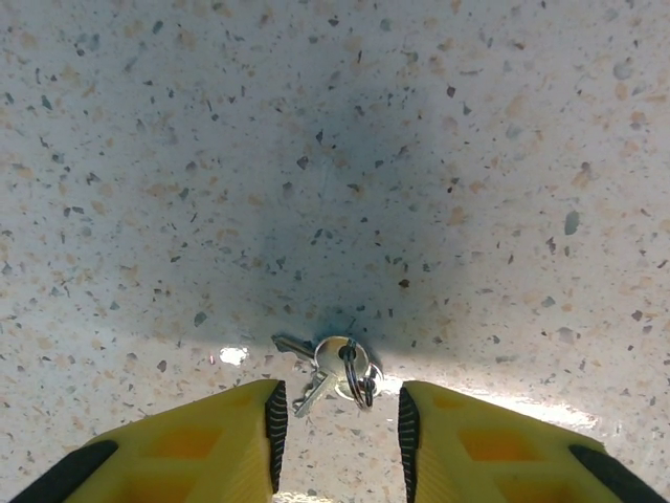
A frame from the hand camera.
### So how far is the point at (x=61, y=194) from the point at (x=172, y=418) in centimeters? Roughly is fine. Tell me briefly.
Looks like 7 cm.

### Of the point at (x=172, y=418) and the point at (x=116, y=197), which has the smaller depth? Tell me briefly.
Going with the point at (x=172, y=418).

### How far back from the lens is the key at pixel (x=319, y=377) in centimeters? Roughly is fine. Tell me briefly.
Close to 11 cm.

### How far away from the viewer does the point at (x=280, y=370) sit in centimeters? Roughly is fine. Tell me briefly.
Approximately 11 cm.

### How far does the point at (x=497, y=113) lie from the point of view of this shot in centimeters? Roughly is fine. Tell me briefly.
The camera is 9 cm from the point at (x=497, y=113).

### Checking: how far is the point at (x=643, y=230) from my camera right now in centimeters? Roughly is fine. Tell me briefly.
Its depth is about 9 cm.

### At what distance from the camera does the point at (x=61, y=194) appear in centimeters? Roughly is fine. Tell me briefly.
I'd estimate 10 cm.

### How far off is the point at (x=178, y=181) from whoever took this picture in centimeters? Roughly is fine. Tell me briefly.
10 cm, roughly.

